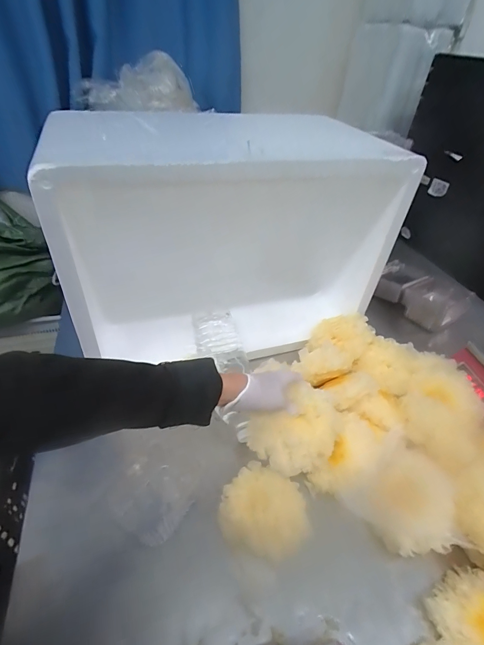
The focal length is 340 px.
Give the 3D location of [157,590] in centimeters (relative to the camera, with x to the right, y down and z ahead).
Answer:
(-10.9, 34.3, 43.4)

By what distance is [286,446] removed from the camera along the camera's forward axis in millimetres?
463

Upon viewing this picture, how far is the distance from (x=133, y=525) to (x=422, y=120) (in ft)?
4.714

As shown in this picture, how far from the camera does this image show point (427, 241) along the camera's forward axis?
1181mm

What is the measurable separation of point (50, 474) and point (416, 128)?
1443 mm

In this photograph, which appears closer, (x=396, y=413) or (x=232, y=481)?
(x=232, y=481)

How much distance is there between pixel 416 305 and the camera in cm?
83.3

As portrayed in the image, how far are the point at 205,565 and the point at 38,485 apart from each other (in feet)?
0.865

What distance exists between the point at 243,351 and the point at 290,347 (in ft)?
0.377

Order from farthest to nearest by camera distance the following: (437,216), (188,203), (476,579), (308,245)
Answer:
(437,216), (308,245), (188,203), (476,579)

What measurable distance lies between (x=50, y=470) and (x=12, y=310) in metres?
1.176

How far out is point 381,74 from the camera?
52.59 inches

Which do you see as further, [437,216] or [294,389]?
[437,216]

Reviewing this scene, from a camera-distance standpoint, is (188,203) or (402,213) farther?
(188,203)

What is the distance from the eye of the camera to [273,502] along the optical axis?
1.500ft

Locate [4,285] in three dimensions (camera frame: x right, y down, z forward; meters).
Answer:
(-0.955, -0.148, 1.366)

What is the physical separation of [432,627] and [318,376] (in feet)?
1.163

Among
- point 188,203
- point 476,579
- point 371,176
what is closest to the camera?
point 476,579

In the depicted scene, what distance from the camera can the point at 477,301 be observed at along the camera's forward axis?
0.821 m

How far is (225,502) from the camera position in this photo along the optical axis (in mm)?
494

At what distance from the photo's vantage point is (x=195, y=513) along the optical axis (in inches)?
19.44

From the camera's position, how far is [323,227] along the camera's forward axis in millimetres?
766

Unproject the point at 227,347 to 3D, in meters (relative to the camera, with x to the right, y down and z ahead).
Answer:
(-0.031, 0.050, 0.694)
